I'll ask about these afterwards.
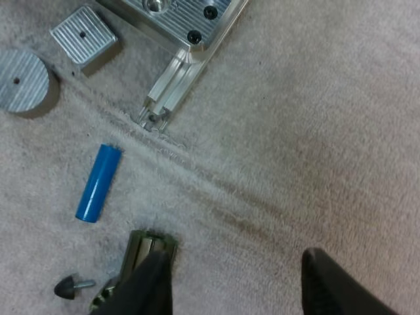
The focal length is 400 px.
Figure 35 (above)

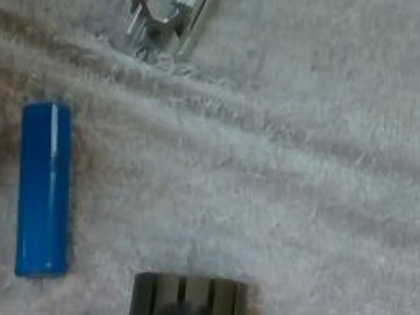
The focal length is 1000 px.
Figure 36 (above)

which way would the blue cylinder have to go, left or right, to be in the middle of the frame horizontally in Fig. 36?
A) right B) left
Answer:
A) right
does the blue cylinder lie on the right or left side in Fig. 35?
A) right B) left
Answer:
B) left
